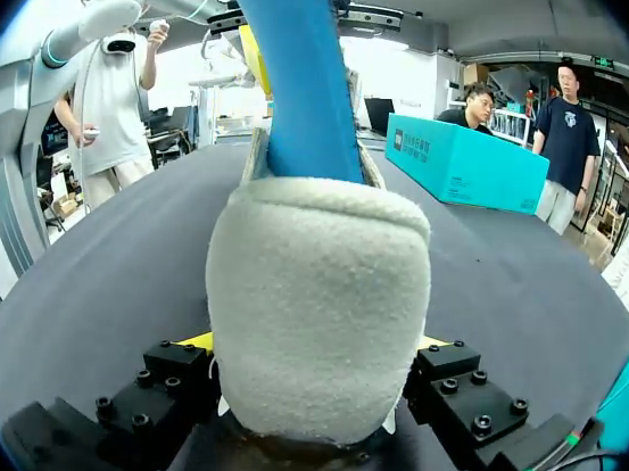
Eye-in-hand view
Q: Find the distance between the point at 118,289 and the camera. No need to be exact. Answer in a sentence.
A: The distance from the camera to the point at 118,289 comes out to 0.16 metres.
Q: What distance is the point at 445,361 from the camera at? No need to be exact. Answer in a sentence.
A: Looking through the camera, the point at 445,361 is about 0.07 metres away.
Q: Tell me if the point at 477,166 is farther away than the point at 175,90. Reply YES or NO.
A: NO
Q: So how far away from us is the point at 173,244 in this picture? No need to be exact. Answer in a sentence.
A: The point at 173,244 has a depth from the camera of 0.23 metres.
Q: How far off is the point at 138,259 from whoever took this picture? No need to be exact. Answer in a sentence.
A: The estimated depth of the point at 138,259 from the camera is 0.20 metres.
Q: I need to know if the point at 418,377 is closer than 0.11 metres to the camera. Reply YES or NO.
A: YES
